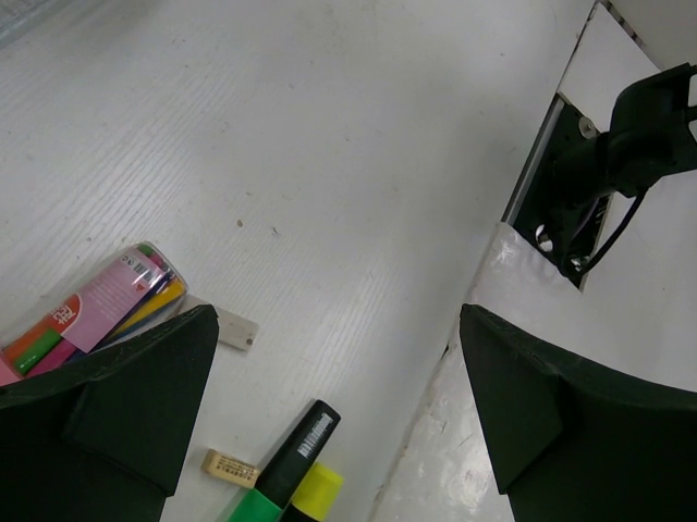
State the distance between the gripper fingertips and the green highlighter at <285, 462>. Roughly is fine. Don't use digits.
One hundred eighty-nine millimetres
From fingertips to the small eraser at <231, 469>, what's the distance? Roughly is fine. Don't use digits.
One hundred seventy-nine millimetres
